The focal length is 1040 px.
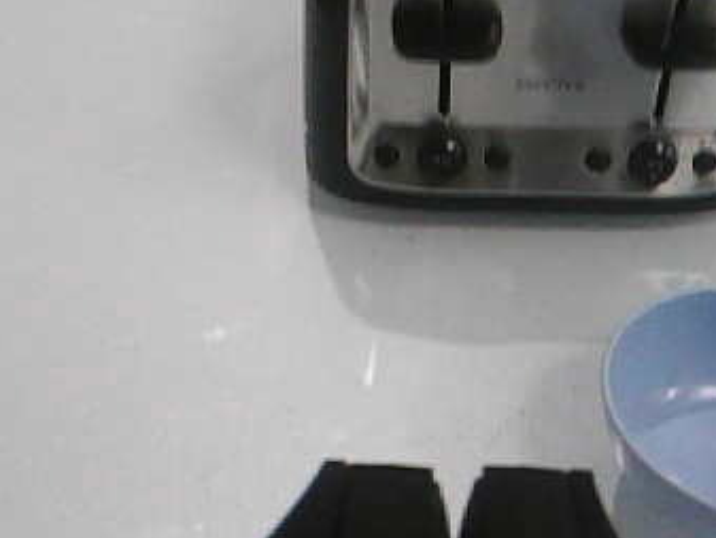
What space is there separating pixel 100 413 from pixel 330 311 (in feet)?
0.407

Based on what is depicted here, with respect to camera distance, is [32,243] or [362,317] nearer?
[362,317]

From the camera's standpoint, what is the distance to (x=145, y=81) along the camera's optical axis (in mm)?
718

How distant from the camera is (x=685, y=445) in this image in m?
0.473

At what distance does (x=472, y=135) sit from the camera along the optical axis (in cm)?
56.6

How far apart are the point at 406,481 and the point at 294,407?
39.2 centimetres

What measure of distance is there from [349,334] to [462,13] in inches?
6.70

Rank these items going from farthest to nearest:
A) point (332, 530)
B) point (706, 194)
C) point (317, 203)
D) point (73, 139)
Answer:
point (73, 139)
point (317, 203)
point (706, 194)
point (332, 530)

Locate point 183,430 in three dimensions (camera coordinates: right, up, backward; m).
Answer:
(-0.080, -0.075, -0.493)

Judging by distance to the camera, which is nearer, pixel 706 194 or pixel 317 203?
pixel 706 194

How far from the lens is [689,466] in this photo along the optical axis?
0.464 m

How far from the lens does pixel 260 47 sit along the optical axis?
75.1 cm

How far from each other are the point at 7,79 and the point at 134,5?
12.2 centimetres

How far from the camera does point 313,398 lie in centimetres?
50.4

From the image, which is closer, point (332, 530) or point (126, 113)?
point (332, 530)

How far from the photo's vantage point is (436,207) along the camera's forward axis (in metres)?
0.596

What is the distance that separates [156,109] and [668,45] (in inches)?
13.29

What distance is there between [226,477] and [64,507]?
0.068 meters

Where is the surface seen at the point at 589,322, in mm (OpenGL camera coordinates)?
(122, -28, -539)

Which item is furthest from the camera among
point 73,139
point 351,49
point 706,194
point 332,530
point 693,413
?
point 73,139

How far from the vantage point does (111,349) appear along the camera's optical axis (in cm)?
53.3

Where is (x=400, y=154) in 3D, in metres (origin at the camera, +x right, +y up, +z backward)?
(0.023, 0.063, -0.572)

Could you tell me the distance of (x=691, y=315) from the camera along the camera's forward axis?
474 millimetres
